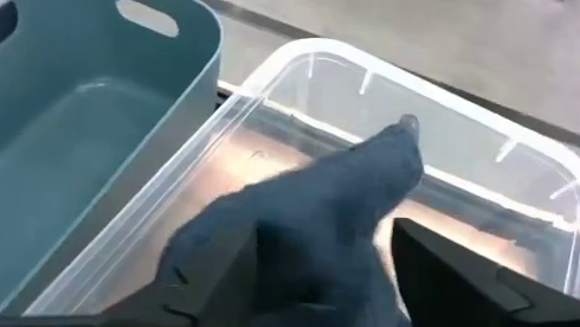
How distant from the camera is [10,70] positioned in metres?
0.319

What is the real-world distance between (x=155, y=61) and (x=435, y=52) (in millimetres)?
1685

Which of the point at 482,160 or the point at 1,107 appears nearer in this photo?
the point at 482,160

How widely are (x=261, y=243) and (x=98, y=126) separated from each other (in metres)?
0.318

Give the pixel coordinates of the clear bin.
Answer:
[535, 164]

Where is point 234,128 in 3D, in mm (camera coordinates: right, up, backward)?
(-28, 17, -196)

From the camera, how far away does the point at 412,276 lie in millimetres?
93

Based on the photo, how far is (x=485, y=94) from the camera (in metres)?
1.665

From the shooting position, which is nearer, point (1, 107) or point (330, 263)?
point (330, 263)

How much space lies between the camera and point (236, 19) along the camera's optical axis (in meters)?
1.782

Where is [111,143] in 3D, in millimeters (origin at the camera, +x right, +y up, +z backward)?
(-162, 17, -353)

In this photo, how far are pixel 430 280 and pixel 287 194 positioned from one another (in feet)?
0.136

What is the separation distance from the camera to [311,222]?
0.329 feet

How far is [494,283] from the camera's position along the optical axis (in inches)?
2.69

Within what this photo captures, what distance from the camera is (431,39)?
183.2 cm

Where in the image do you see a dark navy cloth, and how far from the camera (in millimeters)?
(322, 260), 98 millimeters

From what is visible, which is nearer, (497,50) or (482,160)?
(482,160)

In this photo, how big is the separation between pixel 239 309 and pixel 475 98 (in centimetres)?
178.2

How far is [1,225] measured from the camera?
0.989 ft
